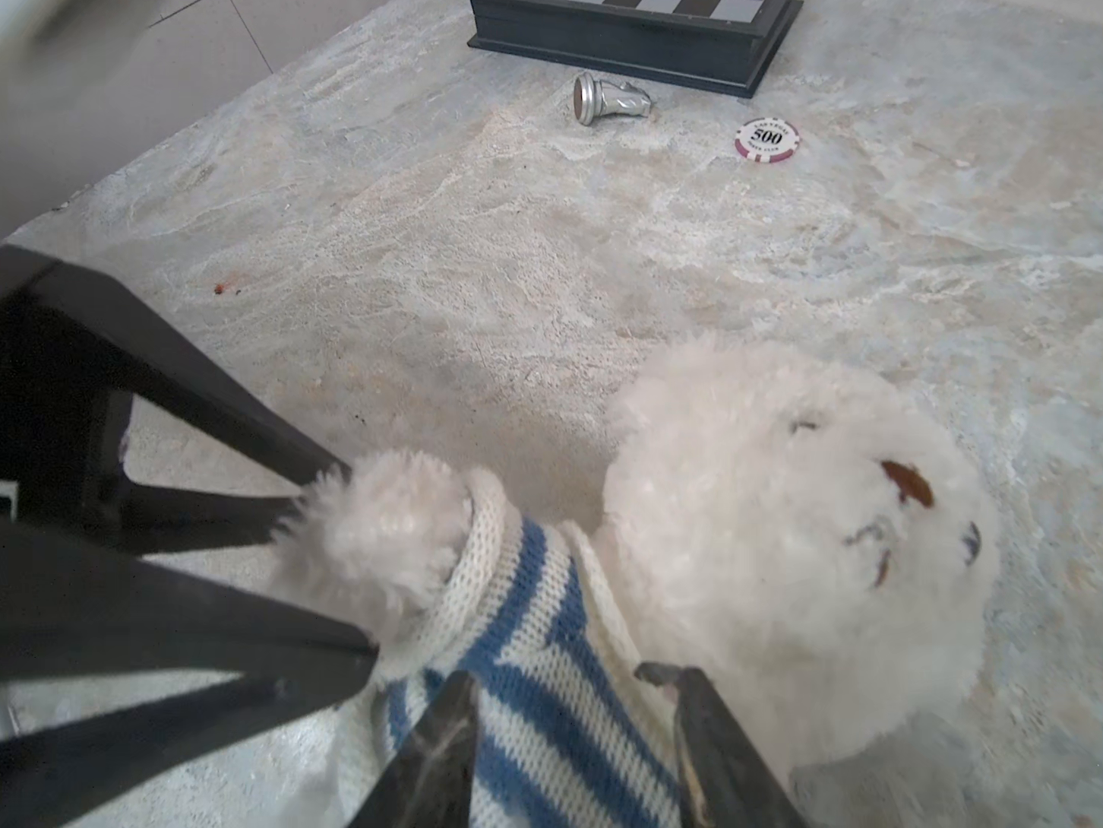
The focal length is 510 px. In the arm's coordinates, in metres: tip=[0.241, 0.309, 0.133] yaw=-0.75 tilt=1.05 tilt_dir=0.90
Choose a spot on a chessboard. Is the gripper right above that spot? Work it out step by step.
Chessboard: at (665, 5)
Spot straight below the gripper: (577, 712)
Error right in the image ≈ 0.067 m
Error up in the image ≈ 0.409 m
Image right, in the arm's axes = (cos(yaw), sin(yaw)) = (cos(-0.75), sin(-0.75)) = (0.732, -0.682)
Image up, in the arm's axes = (-sin(yaw), cos(yaw)) = (0.682, 0.732)
Move = error right * image right + error up * image up = 0.067 * (0.732, -0.682) + 0.409 * (0.682, 0.732) = (0.328, 0.254) m
Target = tip + move = (0.241, 0.309) + (0.328, 0.254) = (0.569, 0.563) m
Distance to move = sqrt(0.328^2 + 0.254^2) = 0.415 m
Lined up (within 0.02 m)? 0.415 >= 0.02, so no
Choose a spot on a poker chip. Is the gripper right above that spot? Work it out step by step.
Poker chip: at (766, 141)
Spot straight below the gripper: (577, 712)
Error right in the image ≈ 0.122 m
Error up in the image ≈ 0.306 m
Image right, in the arm's axes = (cos(yaw), sin(yaw)) = (cos(-0.75), sin(-0.75)) = (0.732, -0.682)
Image up, in the arm's axes = (-sin(yaw), cos(yaw)) = (0.682, 0.732)
Move = error right * image right + error up * image up = 0.122 * (0.732, -0.682) + 0.306 * (0.682, 0.732) = (0.298, 0.141) m
Target = tip + move = (0.241, 0.309) + (0.298, 0.141) = (0.539, 0.450) m
Distance to move = sqrt(0.298^2 + 0.141^2) = 0.330 m
Lined up (within 0.02 m)? 0.330 >= 0.02, so no
